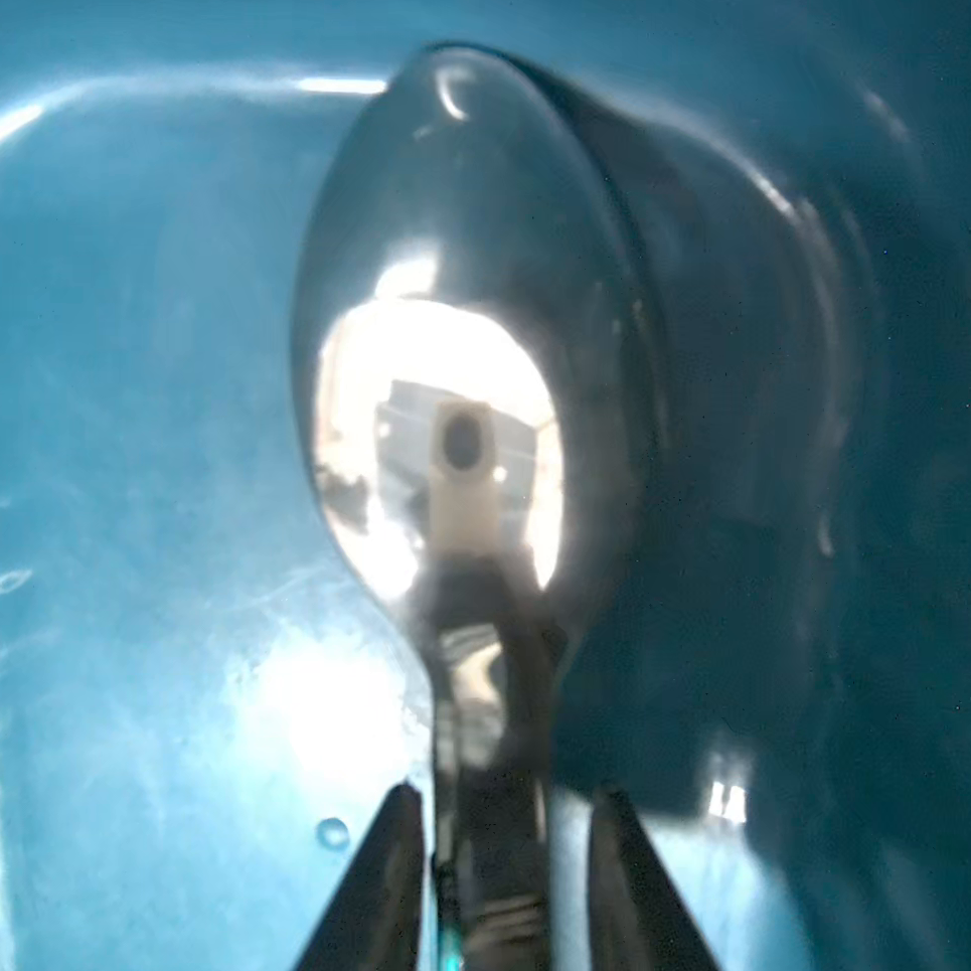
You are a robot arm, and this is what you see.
Q1. How far from the tips of my gripper is the polished steel spoon at column 462, row 339, in cm?
A1. 6.4 cm.

